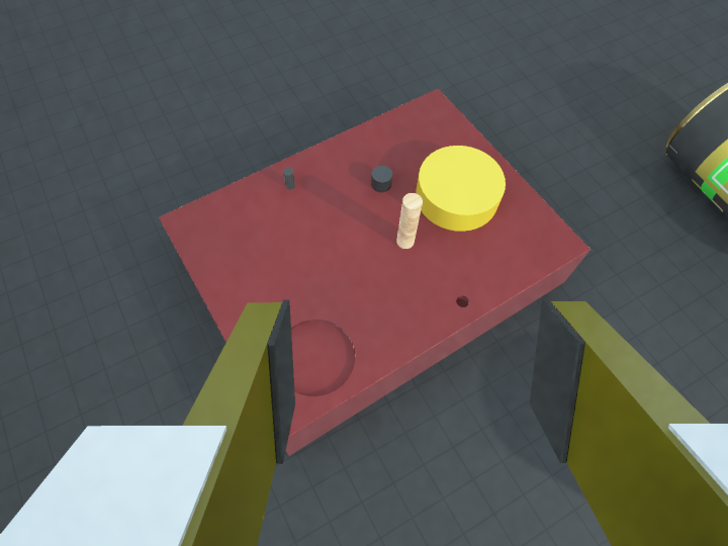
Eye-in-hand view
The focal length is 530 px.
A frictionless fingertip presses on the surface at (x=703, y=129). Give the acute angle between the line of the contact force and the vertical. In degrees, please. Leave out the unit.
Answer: 68
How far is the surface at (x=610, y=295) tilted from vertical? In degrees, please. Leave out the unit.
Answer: 90
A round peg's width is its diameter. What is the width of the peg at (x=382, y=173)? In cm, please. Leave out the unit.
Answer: 1.3
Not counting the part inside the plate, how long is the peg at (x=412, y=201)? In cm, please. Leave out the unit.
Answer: 4.0
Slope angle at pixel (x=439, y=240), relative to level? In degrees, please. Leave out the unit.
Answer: 0
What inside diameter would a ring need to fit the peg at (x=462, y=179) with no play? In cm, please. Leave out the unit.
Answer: 5.0
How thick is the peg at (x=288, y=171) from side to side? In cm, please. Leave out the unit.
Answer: 0.6
